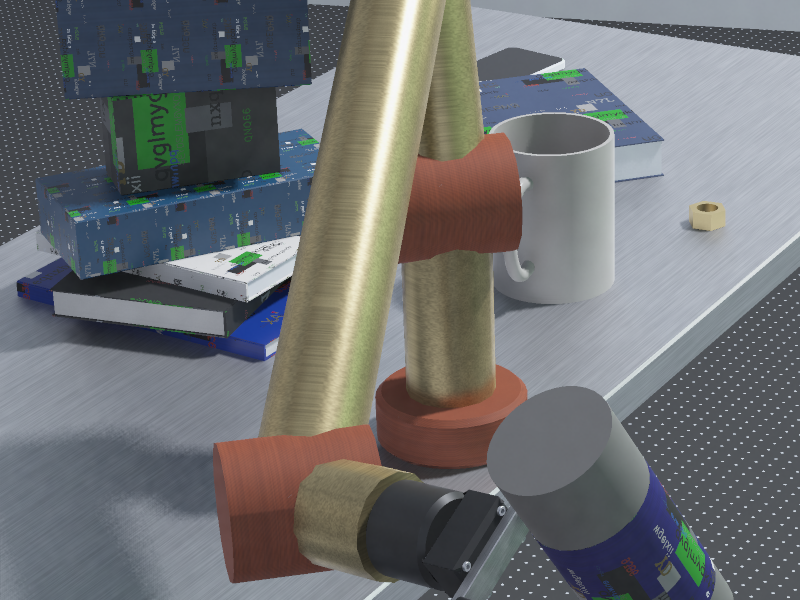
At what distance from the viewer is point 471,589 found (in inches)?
46.85

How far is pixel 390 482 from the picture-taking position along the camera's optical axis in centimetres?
124.5

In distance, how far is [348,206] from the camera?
4.502ft

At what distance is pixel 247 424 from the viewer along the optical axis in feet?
5.37

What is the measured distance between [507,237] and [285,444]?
11.57 inches

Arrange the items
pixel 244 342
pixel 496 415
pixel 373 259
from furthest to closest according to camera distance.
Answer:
1. pixel 244 342
2. pixel 496 415
3. pixel 373 259

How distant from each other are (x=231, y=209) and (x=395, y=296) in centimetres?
14.0

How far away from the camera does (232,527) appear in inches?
49.50

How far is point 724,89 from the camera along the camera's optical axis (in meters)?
2.20

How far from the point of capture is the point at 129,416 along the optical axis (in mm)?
1652

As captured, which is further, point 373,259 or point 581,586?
point 373,259

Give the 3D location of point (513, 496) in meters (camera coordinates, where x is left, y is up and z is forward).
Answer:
(-0.049, -0.084, 1.061)

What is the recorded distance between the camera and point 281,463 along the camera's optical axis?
1.27 metres

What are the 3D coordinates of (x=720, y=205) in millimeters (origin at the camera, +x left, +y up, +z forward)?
(-248, 73, 1917)

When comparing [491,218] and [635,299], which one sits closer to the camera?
[491,218]

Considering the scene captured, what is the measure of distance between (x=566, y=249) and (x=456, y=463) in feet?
0.88

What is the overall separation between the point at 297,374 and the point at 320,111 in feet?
2.95
